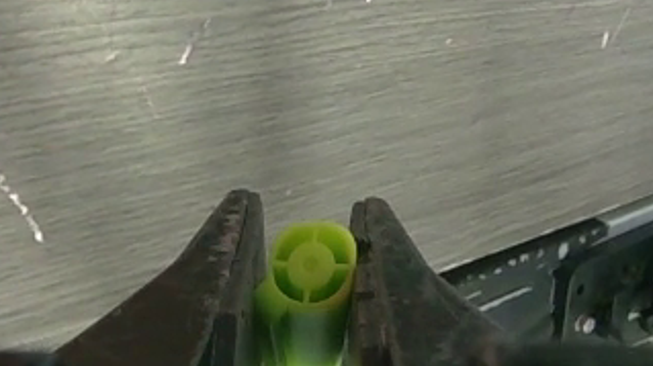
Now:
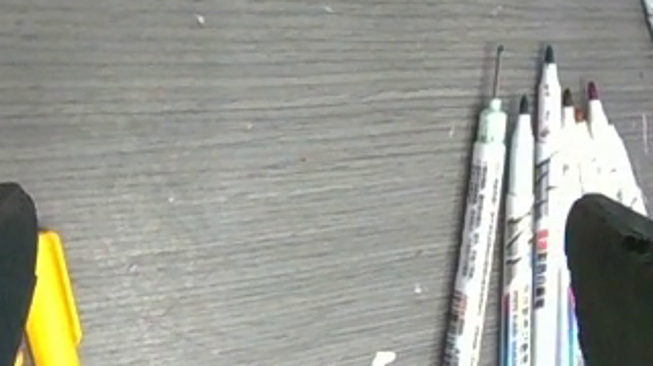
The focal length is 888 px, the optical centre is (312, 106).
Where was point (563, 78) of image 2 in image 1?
out of view
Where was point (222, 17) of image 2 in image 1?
out of view
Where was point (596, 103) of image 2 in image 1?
out of view
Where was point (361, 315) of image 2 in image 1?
out of view
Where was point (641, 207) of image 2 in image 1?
out of view
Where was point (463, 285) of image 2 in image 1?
out of view
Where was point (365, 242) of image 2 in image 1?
out of view
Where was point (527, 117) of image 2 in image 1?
out of view
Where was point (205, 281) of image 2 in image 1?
out of view
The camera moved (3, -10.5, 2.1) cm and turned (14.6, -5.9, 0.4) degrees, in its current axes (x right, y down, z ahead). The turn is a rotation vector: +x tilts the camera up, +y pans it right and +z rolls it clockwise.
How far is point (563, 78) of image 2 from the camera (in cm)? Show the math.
Match in image 1: out of view, so can't triangulate
Estimated depth ~ 34.0 cm
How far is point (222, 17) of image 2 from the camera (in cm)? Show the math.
Match in image 1: out of view, so can't triangulate
Estimated depth ~ 26.1 cm
